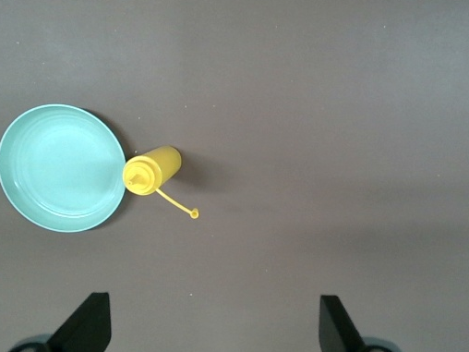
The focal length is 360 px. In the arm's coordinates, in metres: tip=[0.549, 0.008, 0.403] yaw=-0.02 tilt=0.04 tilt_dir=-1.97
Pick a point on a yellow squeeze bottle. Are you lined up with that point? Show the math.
Yellow squeeze bottle: pixel (150, 170)
Where the gripper would land: (236, 170)
Error right in the image ≈ -0.095 m
Error up in the image ≈ 0.023 m
Image right, in the arm's axes = (cos(yaw), sin(yaw)) = (cos(-0.02), sin(-0.02)) = (1.000, -0.020)
Image up, in the arm's axes = (-sin(yaw), cos(yaw)) = (0.020, 1.000)
Move = error right × image right + error up × image up = -0.095 × (1.000, -0.020) + 0.023 × (0.020, 1.000) = (-0.095, 0.025) m
Goal = tip + move = (0.549, 0.008) + (-0.095, 0.025) = (0.454, 0.033) m
Length of the move = √((-0.095)² + 0.025²) = 0.098 m
Lined up (within 0.02 m)? 0.098 ≥ 0.02, so no
